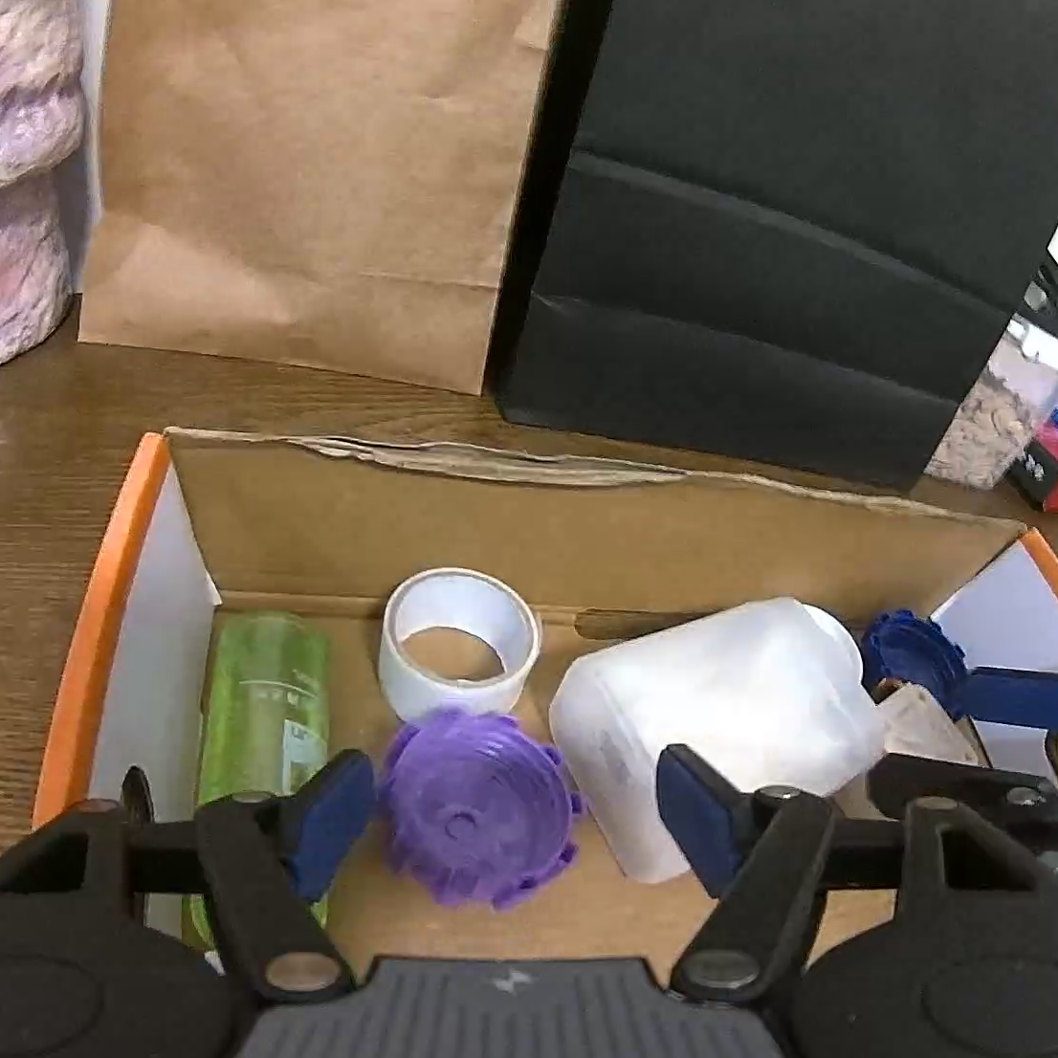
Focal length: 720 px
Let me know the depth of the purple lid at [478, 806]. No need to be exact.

Approx. 17 centimetres.

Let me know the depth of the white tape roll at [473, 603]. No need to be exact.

Approx. 21 centimetres.

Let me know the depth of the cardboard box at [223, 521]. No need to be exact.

Approx. 18 centimetres.

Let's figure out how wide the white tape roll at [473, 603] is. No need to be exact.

Approx. 5 centimetres.

